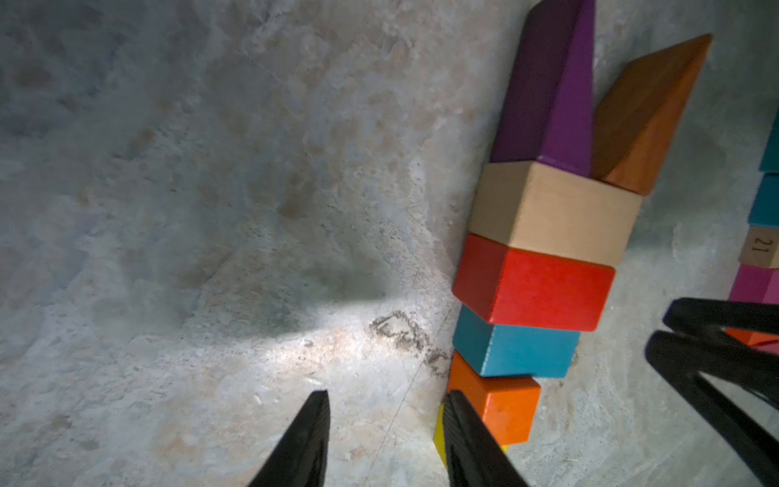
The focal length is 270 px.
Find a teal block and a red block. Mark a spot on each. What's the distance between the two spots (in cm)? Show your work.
Teal block: pixel (501, 350), depth ≈ 11.8 cm
Red block: pixel (520, 288), depth ≈ 10.7 cm
Gap in the image plane ≈ 2.7 cm
Depth gap = 11.8 − 10.7 = 1.1 cm
Distance = √(gap in the image plane² + depth gap²) = √(2.7² + 1.1²) = 2.9 cm
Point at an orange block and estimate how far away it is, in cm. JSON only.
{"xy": [504, 398], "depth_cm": 11.9}
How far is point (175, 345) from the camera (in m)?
0.11
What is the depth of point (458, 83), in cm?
11.1
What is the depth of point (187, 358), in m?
0.11
